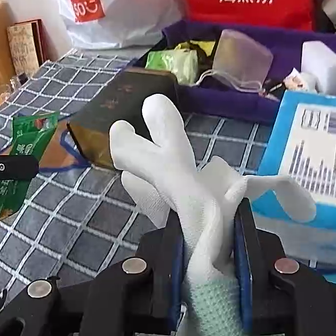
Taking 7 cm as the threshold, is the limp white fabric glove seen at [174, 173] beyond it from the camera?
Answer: Yes.
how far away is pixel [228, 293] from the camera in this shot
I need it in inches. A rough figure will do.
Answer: 3 in.
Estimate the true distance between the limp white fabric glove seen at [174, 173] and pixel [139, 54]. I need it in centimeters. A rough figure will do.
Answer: 47 cm.
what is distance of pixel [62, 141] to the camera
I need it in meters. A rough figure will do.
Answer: 0.40 m.
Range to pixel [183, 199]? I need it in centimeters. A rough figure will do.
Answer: 11 cm.
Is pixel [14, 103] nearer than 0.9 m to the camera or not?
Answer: Yes.
